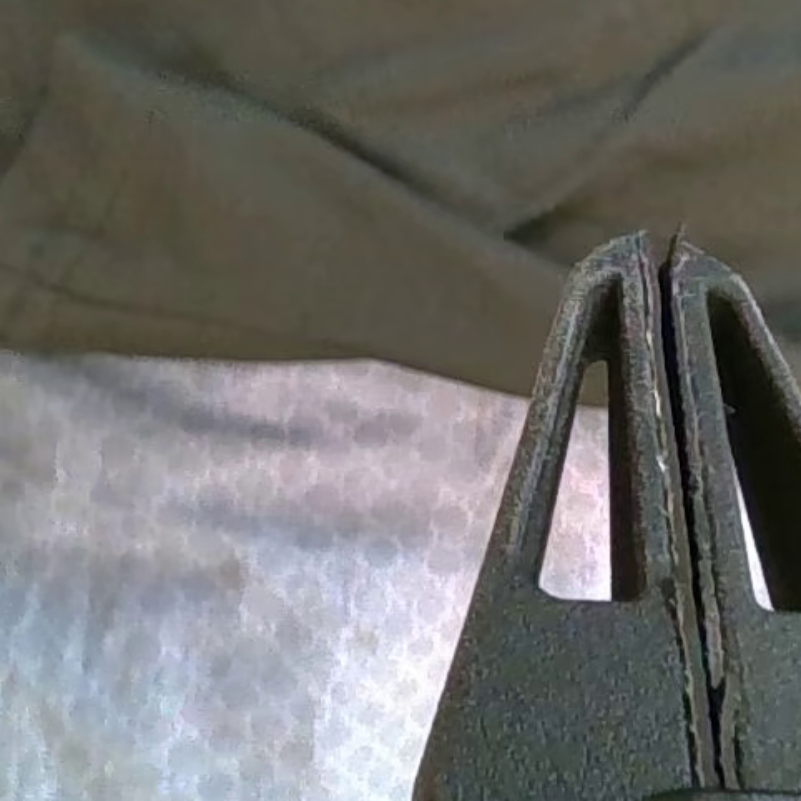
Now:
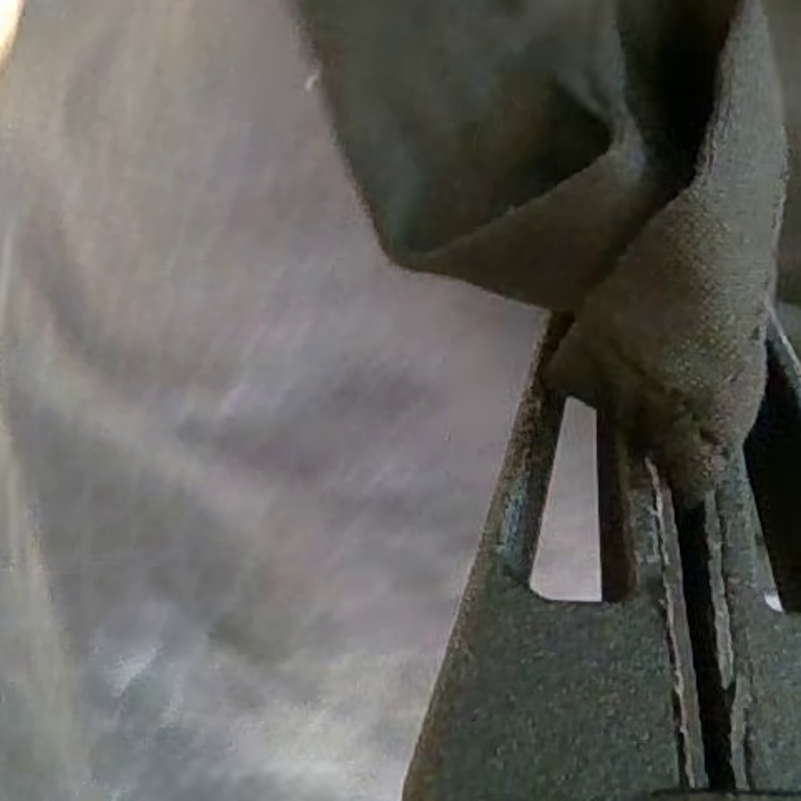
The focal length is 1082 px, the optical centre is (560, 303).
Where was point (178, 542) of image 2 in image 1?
out of view
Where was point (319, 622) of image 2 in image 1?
[29, 436]
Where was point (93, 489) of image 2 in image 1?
out of view
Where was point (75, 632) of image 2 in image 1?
out of view
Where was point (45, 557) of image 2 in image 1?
out of view
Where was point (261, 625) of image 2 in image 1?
out of view
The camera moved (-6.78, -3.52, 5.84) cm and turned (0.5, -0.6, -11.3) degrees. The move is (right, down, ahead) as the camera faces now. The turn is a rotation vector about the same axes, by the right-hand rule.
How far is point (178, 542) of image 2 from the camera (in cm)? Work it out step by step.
Match in image 1: out of view, so can't triangulate
Depth: about 14.8 cm
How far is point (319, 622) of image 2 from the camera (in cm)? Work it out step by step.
Match in image 1: (29, 436)
Lens distortion: small
With the camera's turn undone = (29, 436) rotated by (-0.5, 0.6, 11.3) degrees = (26, 340)
Shift in x = 26 - 319 = -293 px
Pixels from centre = 26 - 560 = -534 px
Depth = (focal length * move right - pixels from centre * move ahead) / shift = (1082 * (-6.78) - (-534) * 5.84) / (-293) = (-7335.96 - (-3118.56)) / (-293) = -4217.4 / (-293) = 14.4 cm
